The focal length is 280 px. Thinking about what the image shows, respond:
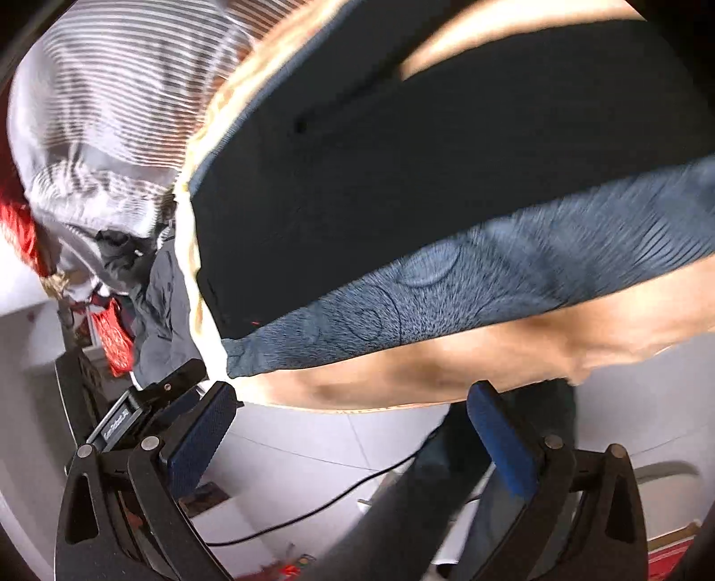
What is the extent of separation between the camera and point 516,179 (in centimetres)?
11.9

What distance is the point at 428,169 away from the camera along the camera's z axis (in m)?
0.15

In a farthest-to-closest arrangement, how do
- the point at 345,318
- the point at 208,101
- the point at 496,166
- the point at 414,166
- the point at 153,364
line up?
the point at 153,364, the point at 208,101, the point at 345,318, the point at 414,166, the point at 496,166

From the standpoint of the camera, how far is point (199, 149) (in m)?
0.40

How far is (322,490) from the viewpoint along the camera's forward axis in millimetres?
1183

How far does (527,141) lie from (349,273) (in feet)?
0.50

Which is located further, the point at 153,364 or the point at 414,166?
the point at 153,364

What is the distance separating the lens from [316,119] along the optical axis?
0.662 ft

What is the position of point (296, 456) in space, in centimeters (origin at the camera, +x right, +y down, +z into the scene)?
(-27.3, 78.1, 124.2)

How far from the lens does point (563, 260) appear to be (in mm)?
112

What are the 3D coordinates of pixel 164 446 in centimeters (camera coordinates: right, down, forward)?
(-5.7, 4.4, 6.2)

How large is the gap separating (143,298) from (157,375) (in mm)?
235

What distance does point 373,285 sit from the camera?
0.19 m

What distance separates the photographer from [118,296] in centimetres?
99.0

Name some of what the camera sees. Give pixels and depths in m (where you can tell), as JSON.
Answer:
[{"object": "black cable", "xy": [313, 513]}, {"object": "blue cloth", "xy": [491, 290], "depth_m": 0.144}]

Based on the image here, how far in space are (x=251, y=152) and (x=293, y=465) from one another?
1.47 m

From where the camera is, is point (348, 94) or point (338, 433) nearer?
point (348, 94)

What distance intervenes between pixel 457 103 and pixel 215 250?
33.7 cm
